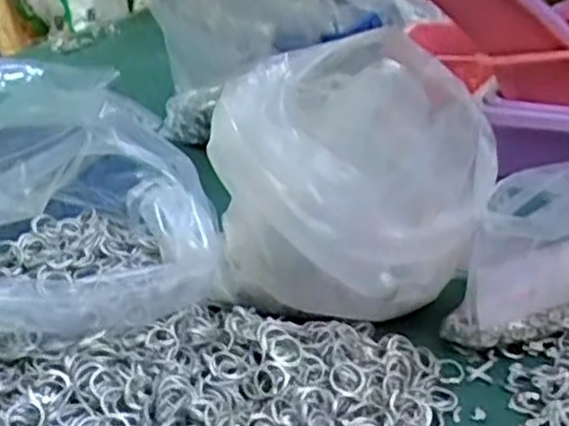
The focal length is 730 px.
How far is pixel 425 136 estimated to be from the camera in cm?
51.9

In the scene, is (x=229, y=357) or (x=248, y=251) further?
(x=248, y=251)

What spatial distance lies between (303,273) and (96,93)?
70.4 centimetres

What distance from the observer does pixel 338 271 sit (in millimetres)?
467

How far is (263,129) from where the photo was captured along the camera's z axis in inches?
18.91

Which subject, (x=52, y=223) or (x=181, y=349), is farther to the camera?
(x=52, y=223)

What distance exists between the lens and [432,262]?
47.5cm

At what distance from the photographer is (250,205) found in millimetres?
487

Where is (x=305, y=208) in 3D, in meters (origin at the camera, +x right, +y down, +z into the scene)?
(0.012, -0.003, 0.434)

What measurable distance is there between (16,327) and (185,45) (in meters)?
0.561

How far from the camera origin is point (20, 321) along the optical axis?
46.8 centimetres

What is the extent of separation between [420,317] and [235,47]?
46.2cm

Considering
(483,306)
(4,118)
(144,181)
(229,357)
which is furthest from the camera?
(4,118)

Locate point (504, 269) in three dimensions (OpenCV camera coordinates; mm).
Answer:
(147, 38, 485)

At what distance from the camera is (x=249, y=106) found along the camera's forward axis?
49.9 centimetres

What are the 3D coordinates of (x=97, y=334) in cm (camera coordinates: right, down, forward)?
(-12.3, 7.9, 48.1)

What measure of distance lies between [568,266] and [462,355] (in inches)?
3.81

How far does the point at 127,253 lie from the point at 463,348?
25.2 centimetres

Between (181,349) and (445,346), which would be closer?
(181,349)

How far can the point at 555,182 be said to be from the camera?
0.486m

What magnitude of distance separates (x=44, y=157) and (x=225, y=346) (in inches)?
8.26

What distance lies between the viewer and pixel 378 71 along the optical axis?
0.498 metres

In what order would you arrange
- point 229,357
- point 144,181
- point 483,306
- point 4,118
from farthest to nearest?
1. point 4,118
2. point 144,181
3. point 483,306
4. point 229,357
